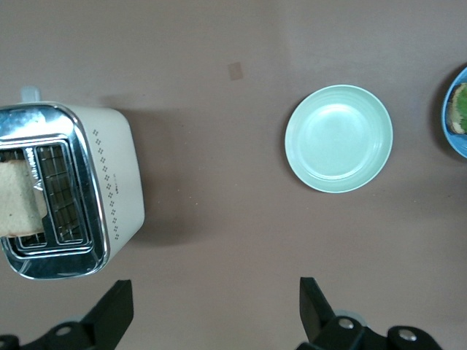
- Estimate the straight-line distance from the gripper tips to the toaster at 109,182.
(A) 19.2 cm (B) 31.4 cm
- B
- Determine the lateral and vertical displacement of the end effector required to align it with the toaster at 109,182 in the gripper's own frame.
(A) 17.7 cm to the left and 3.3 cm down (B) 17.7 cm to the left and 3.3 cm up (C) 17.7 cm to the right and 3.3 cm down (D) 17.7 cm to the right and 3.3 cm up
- B
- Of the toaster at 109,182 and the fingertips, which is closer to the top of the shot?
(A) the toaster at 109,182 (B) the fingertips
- A
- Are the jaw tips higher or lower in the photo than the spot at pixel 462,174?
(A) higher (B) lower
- B
